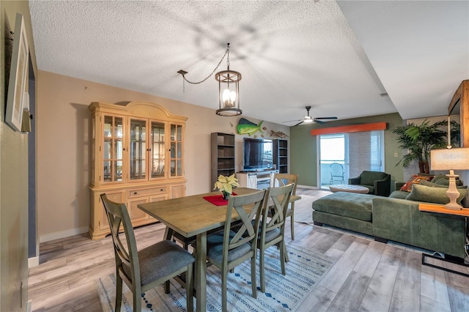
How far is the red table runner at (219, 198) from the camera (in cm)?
224.2
